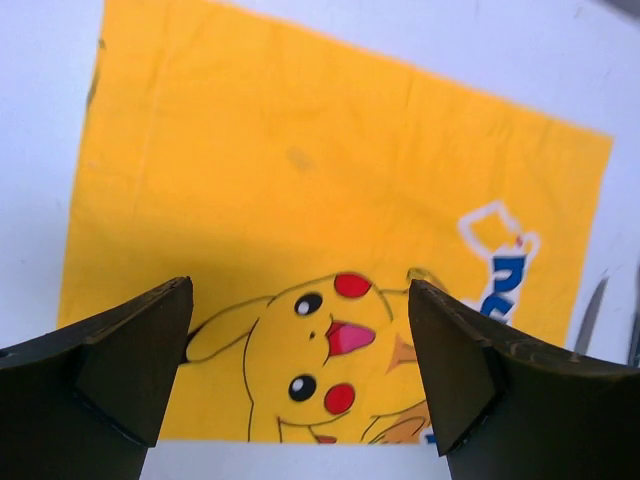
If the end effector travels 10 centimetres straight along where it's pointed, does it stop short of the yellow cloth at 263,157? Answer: Yes.
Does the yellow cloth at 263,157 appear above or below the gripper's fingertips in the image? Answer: In the image, the yellow cloth at 263,157 is above the gripper's fingertips.
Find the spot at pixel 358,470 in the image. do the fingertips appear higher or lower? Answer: The fingertips are higher in the image.
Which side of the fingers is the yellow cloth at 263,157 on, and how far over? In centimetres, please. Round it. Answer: Should be 4 centimetres left.
